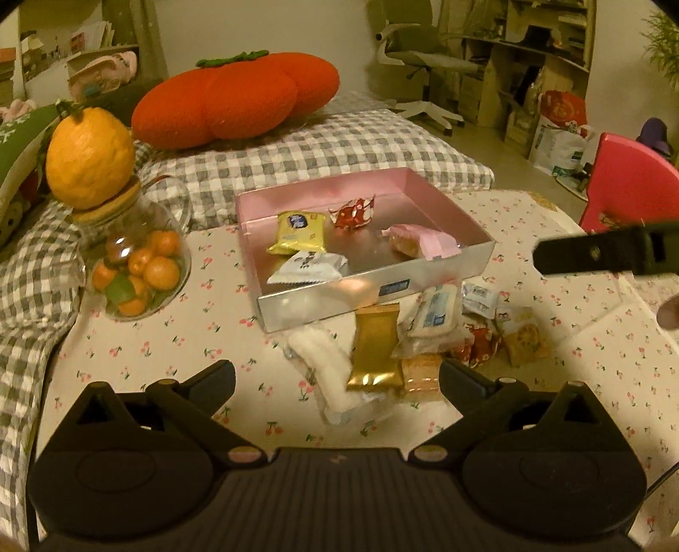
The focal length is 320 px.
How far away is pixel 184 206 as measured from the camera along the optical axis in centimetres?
37.0

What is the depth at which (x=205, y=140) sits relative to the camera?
395mm

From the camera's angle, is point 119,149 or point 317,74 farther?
point 317,74

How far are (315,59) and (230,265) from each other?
0.377m

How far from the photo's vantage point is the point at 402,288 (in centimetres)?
29.8

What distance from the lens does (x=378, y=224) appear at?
0.403m

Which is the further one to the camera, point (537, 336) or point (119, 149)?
point (537, 336)

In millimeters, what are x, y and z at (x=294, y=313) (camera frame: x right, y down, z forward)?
(-37, 22, 274)

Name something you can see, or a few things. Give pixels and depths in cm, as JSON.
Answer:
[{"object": "big orange citrus fruit", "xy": [89, 157], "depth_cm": 18.7}, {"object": "large red tomato-shaped cushion", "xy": [237, 98], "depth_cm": 35.0}]

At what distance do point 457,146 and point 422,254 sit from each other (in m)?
1.653

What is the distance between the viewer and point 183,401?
7.9 centimetres

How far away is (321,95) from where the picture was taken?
42.9 centimetres

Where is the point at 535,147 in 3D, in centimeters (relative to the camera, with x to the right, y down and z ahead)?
(115.0, -81.3, 142.7)

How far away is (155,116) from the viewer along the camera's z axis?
0.340 meters

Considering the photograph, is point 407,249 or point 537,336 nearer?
point 537,336

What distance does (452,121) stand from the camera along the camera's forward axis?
1.856 metres

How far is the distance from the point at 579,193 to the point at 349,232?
1591 millimetres

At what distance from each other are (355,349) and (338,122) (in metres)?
0.429
